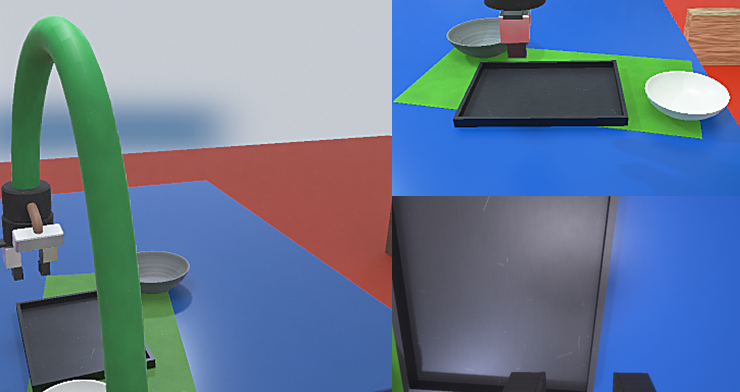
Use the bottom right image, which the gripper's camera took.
Query: From this vantage point, how far off is the spot at 594,311? Reply in plain English.
Result: The distance from the camera to the spot at 594,311 is 20.4 cm.
Query: In this picture, how far from the camera is the spot at 446,268? Reply in plain English.
Result: The spot at 446,268 appears at a camera distance of 19.8 cm.
Query: is the camera less than 40 cm away from the tray at 495,274
Result: Yes.
Query: farther from camera: the spot at 550,333 or the spot at 554,220? Reply in plain English.
Result: Of the spot at 550,333 and the spot at 554,220, the one sitting further away is the spot at 550,333.
Query: Estimate the camera's range to the spot at 534,242. Reply in plain English.
Result: The spot at 534,242 has a depth from the camera of 18.7 cm.
Query: distance camera the spot at 588,301
Reply in plain English.
Result: Measured from the camera, the spot at 588,301 is 20.1 cm away.
Query: Let me know the depth of the spot at 509,274. Reply in plain English.
Result: The spot at 509,274 has a depth from the camera of 19.7 cm.
Query: Find the distance between the spot at 594,311 and the tray at 495,274. Reply in plain English.
Result: Taking depth into account, the spot at 594,311 and the tray at 495,274 are 9.4 cm apart.
